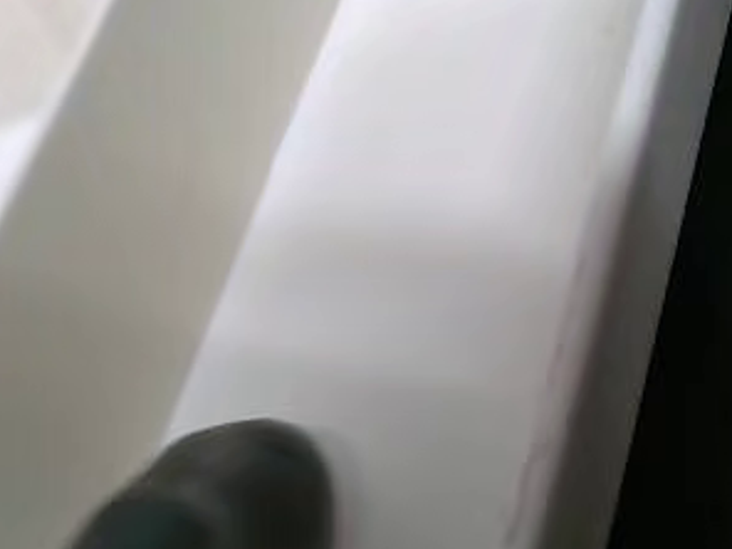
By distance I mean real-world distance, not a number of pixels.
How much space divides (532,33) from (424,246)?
0.120 ft

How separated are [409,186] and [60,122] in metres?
0.04

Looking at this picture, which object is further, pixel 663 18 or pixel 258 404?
pixel 258 404

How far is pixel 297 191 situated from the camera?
0.471 feet

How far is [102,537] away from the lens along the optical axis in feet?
0.23

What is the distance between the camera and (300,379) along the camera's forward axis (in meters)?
0.12

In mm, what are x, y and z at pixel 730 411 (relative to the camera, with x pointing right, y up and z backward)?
(37, -14, -99)

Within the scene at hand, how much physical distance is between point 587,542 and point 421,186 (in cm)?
6.8

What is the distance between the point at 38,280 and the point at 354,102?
0.186 ft

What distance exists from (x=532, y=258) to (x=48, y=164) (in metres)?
0.06

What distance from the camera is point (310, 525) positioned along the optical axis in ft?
0.32

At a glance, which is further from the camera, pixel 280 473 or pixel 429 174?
pixel 429 174

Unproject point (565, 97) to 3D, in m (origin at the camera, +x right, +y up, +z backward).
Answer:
(0.026, 0.023, -0.134)

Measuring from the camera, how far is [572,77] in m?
0.14

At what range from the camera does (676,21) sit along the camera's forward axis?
88 millimetres

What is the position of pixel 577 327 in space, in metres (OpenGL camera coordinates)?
(0.016, -0.004, -0.073)

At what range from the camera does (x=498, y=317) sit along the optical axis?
118 millimetres

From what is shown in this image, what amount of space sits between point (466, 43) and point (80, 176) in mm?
59

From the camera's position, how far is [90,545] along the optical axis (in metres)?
0.07

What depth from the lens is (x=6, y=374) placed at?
0.10m

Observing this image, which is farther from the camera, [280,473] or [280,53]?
[280,53]
